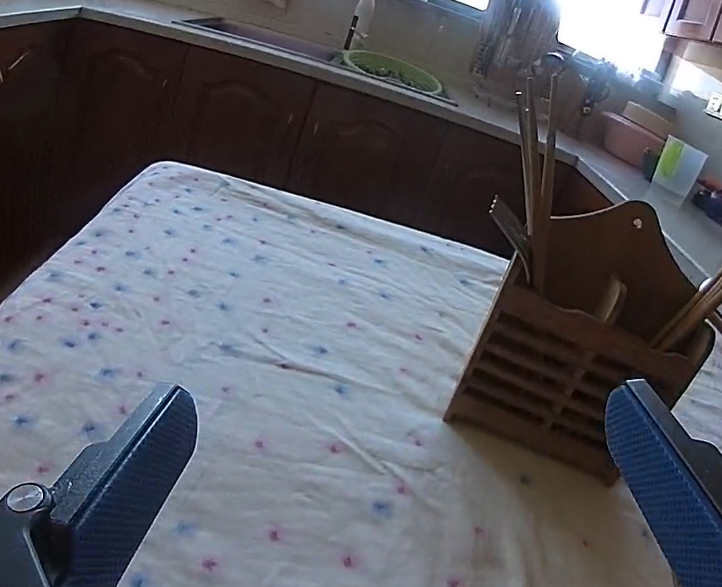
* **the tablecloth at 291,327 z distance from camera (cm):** 41.5
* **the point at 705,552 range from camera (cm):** 6.4
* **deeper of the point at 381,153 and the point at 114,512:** point at 381,153
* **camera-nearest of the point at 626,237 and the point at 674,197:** point at 626,237
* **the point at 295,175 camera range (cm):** 138.9
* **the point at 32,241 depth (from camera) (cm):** 140.0
